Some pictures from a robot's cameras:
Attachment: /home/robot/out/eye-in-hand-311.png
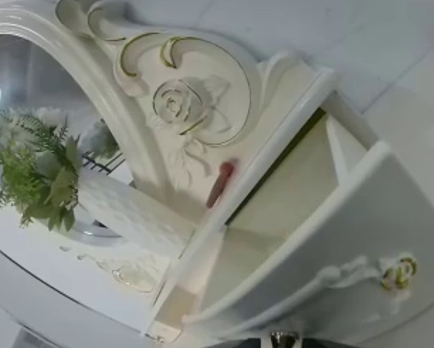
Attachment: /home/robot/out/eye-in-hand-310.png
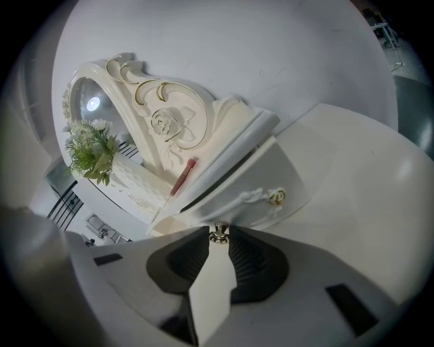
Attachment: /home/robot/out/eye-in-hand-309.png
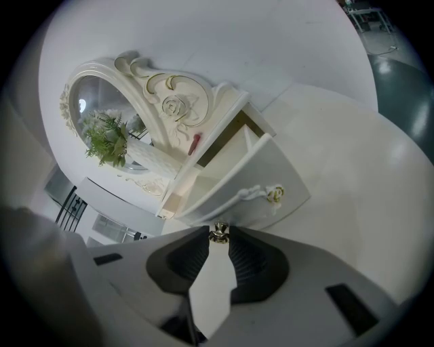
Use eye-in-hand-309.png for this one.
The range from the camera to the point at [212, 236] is 10.1 centimeters.
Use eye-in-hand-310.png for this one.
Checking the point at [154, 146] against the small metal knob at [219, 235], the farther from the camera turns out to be the point at [154, 146].
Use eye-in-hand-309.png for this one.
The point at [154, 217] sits 116.1 centimeters from the camera.
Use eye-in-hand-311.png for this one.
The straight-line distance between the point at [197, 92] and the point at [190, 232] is 18.8 centimeters.
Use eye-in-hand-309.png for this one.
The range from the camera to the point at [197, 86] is 18.8 centimeters.
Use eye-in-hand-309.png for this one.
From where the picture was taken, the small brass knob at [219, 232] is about 10.2 centimeters away.
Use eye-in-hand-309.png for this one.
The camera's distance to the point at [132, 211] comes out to 101.7 centimeters.
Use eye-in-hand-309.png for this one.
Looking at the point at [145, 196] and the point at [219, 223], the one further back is the point at [145, 196].
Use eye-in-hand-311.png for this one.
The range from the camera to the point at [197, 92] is 26.3 centimeters.
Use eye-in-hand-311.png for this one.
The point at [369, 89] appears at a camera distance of 22.7 centimeters.
